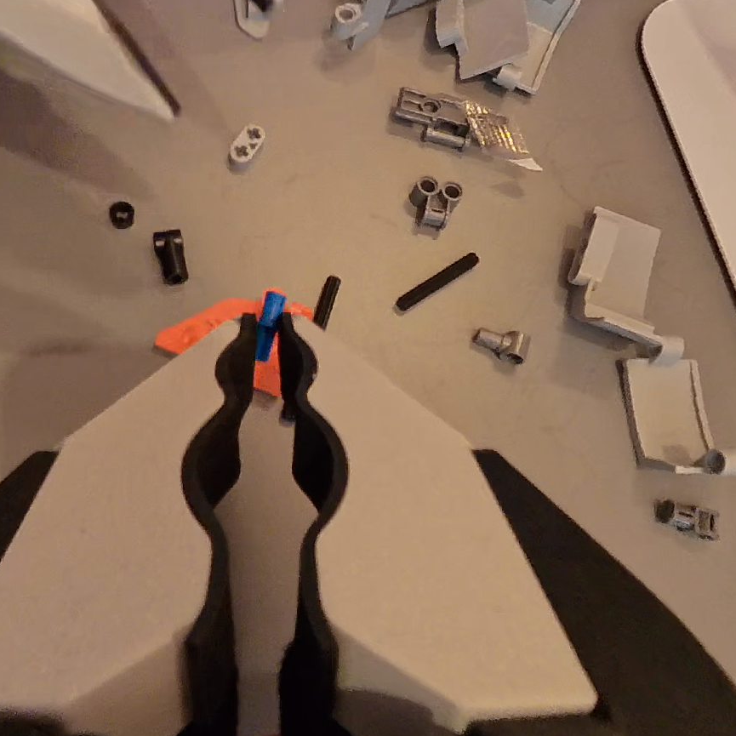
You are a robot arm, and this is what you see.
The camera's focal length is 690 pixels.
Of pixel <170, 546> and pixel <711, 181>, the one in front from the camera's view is pixel <170, 546>.
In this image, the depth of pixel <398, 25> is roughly 0.253 metres.
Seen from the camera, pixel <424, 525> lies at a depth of 0.084 metres.
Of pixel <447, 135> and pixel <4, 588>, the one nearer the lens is pixel <4, 588>.
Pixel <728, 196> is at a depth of 0.260 metres.
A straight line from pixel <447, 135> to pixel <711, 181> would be 0.096 metres long.
